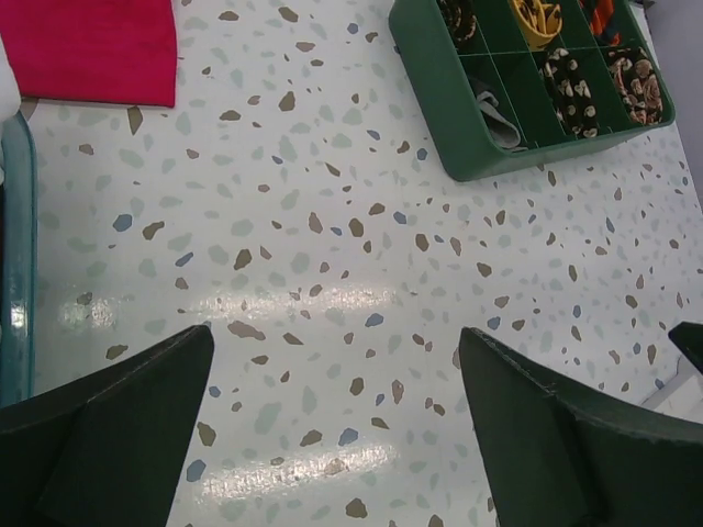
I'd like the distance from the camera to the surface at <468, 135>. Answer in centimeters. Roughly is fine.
The camera is 41 cm from the surface at <468, 135>.
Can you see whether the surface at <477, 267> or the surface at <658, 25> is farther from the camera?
The surface at <658, 25>, by depth.
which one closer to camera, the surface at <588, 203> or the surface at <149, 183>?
Looks like the surface at <149, 183>.
